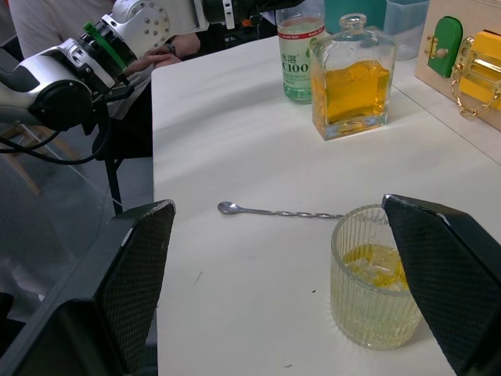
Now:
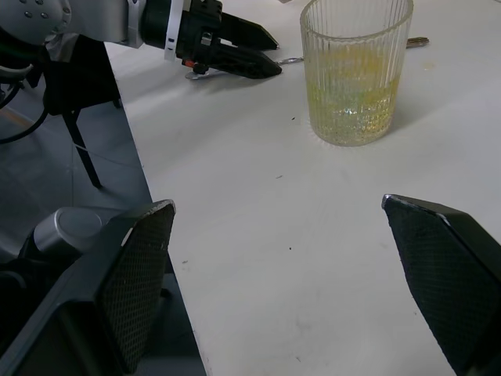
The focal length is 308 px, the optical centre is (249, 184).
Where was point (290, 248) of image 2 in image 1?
out of view
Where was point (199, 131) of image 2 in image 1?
[219, 280]
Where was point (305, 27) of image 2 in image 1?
[336, 250]
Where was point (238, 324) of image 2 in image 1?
out of view
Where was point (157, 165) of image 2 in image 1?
[172, 311]
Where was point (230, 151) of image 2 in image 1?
[245, 316]
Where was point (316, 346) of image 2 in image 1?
out of view
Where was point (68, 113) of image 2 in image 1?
[111, 162]
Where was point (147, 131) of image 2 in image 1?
[170, 264]
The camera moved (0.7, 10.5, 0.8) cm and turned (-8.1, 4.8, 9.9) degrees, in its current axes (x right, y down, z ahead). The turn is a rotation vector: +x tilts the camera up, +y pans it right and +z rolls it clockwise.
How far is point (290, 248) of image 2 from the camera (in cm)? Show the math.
Match in image 1: out of view, so can't triangulate
Depth by eye: about 20.6 cm
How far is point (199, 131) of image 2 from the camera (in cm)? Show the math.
Match in image 1: (219, 280)
Lens distortion: small
Corrected for the turn = (219, 280) rotated by (8.1, -4.8, -9.9) degrees = (207, 241)
Shift in y = 241 - 131 = 110 px
Pixels from centre = 241 - 184 = 57 px
Depth = (focal length * move down - pixels from centre * move ahead) / shift = (308 * 10.5 - 57 * 0.8) / 110 = (3234 - 45.6) / 110 = 3188.4 / 110 = 29.0 cm
